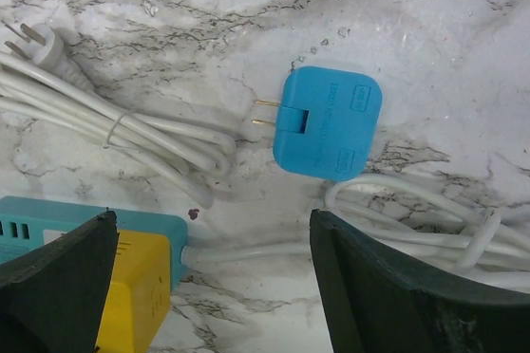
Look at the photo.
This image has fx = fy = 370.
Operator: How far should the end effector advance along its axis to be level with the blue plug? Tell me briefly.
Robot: The axial distance from the jaws to the blue plug is 8.7 cm.
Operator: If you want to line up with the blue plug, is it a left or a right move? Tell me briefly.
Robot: To center on the blue plug, the arm must translate right.
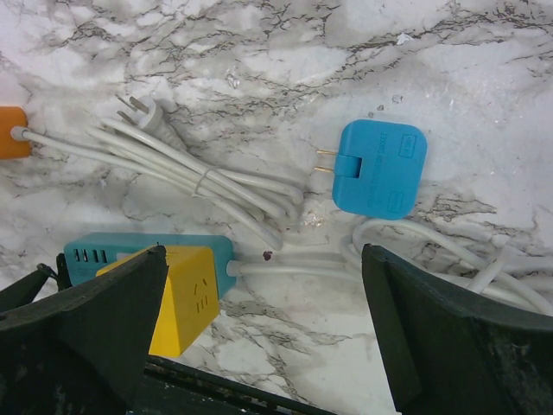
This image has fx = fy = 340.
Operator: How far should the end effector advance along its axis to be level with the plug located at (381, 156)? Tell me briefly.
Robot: The axial distance from the jaws to the plug located at (381, 156) is 9.1 cm.
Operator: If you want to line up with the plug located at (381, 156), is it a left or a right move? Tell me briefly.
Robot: To center on the plug located at (381, 156), the arm must translate right.
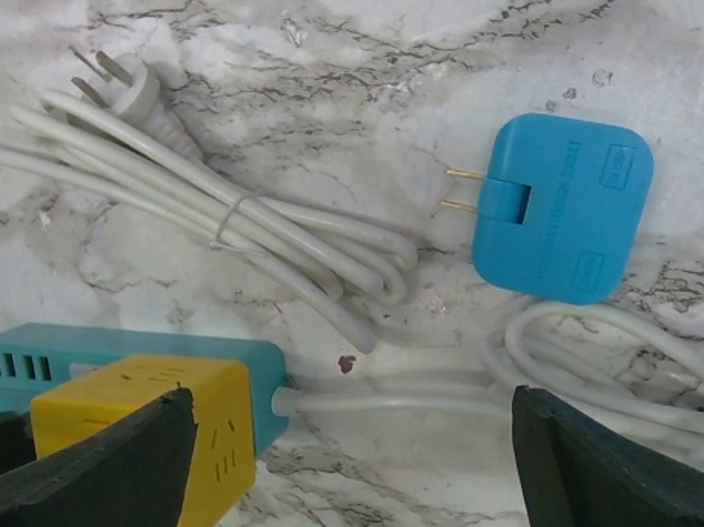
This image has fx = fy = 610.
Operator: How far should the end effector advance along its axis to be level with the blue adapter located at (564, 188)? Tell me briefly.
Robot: The axial distance from the jaws to the blue adapter located at (564, 188) is 9.4 cm.
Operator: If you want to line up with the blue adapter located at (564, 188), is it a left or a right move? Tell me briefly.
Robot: To center on the blue adapter located at (564, 188), the arm must translate right.
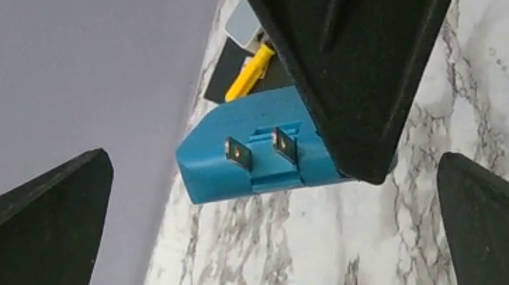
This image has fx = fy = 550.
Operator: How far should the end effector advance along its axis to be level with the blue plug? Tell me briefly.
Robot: The axial distance from the jaws to the blue plug is 0.7 cm.
